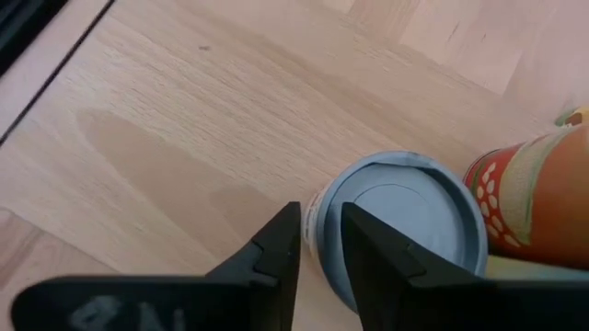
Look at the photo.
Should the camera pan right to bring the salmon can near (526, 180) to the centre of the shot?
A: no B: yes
B
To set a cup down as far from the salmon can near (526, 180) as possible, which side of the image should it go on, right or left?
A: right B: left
B
